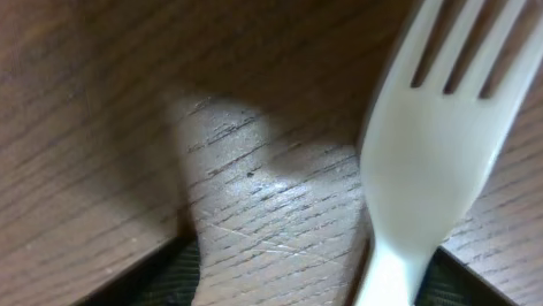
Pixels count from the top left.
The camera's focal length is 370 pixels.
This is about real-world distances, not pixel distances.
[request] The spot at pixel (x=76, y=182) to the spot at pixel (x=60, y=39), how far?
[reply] About 3.4 centimetres.
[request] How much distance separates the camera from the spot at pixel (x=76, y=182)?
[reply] About 9.0 centimetres.
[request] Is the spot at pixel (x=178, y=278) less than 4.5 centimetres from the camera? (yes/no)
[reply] No.
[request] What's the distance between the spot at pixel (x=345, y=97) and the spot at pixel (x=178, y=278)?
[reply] About 5.6 centimetres.
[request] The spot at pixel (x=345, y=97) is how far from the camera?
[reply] About 7.2 centimetres.
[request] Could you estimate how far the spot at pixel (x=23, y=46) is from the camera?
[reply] About 7.3 centimetres.
